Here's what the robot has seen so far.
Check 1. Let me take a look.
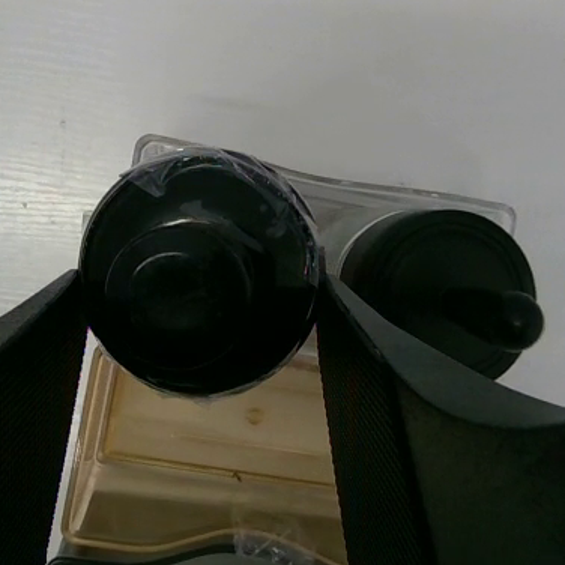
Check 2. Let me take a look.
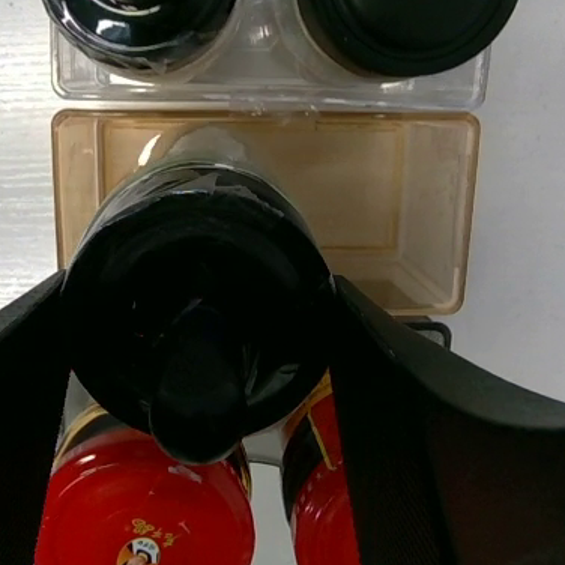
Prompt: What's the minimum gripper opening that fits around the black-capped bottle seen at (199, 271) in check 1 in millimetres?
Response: approx. 53 mm

